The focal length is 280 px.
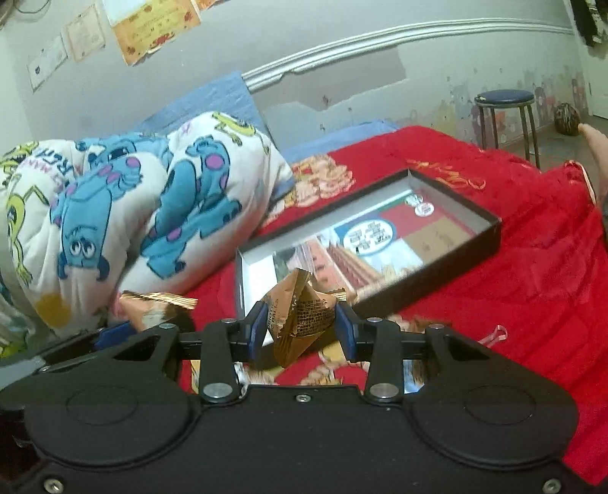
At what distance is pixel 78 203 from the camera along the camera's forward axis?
0.399m

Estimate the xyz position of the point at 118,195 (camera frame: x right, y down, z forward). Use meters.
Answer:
(-0.332, -0.079, 0.431)

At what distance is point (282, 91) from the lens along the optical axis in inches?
42.92

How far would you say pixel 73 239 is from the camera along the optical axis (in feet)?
1.247

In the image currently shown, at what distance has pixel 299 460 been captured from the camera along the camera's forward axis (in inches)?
1.47

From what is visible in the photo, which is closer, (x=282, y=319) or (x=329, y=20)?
(x=282, y=319)

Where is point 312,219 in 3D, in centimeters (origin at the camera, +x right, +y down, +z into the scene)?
(1.6, -3.2, 45.1)

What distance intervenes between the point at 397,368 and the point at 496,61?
1.871 metres

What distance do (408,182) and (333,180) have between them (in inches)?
8.17

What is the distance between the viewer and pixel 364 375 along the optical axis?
23.5 centimetres

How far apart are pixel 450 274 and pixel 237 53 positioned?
3.812ft

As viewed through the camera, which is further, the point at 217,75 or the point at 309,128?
the point at 309,128

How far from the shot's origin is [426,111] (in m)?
1.215

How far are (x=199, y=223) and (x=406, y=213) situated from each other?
0.333 m

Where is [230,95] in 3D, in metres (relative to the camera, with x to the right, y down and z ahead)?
(-0.303, -0.601, 1.055)

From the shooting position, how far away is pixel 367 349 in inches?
3.55

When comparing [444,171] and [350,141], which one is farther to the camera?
[350,141]

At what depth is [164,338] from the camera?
3.06 inches

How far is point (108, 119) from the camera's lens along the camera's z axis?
0.983 meters

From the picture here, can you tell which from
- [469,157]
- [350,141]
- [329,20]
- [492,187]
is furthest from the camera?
[329,20]

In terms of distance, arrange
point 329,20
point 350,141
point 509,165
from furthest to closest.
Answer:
point 329,20
point 350,141
point 509,165

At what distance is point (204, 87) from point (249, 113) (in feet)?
0.752

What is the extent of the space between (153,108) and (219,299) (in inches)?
40.49
